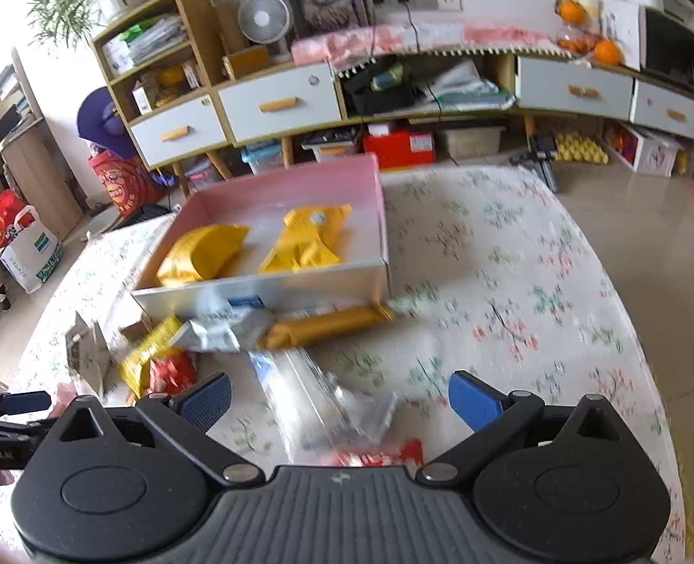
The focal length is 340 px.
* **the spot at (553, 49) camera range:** 679 millimeters
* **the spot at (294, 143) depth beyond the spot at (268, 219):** 687 millimeters
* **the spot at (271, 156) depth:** 1098 millimeters
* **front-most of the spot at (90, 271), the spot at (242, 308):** the spot at (242, 308)
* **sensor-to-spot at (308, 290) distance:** 267 millimeters
